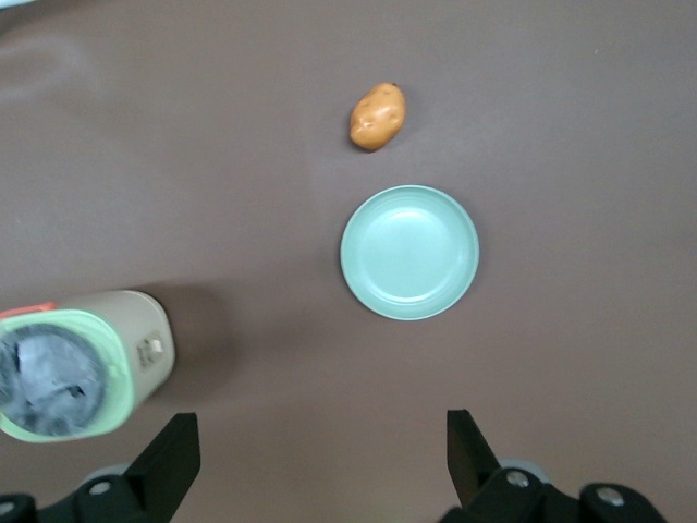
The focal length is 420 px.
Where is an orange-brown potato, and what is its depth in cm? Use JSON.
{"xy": [376, 117], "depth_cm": 55.7}
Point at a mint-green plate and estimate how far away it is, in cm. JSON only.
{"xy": [410, 252], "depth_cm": 62.5}
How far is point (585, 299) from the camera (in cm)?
63.9
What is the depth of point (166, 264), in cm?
64.5
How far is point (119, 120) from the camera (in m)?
0.615
